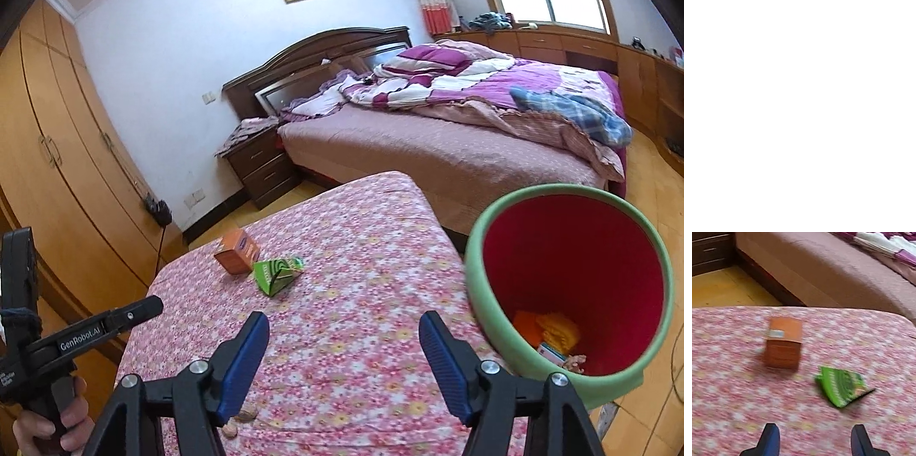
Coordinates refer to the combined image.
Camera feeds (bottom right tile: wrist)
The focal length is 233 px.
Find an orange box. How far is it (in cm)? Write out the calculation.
Pixel: (784, 343)
Edges: (780, 369), (788, 317)
Apparent span = √((788 - 780)² + (369 - 317)²) = 53 px
Physical span ≈ 6.6 cm
Distance from the camera = focal length · physical span / apparent span = 233 · 6.6 / 53 = 29.0 cm
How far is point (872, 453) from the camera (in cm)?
9.2
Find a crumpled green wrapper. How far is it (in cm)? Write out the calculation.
Pixel: (842, 386)
Edges: (824, 366), (857, 399)
Apparent span = √((857 - 824)² + (399 - 366)²) = 47 px
Physical span ≈ 5.8 cm
Distance from the camera = focal length · physical span / apparent span = 233 · 5.8 / 47 = 28.8 cm
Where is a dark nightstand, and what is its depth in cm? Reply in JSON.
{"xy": [705, 241], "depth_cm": 135.1}
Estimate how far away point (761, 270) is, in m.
1.40
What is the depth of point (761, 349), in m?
0.31
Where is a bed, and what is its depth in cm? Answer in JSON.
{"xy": [840, 264], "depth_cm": 92.1}
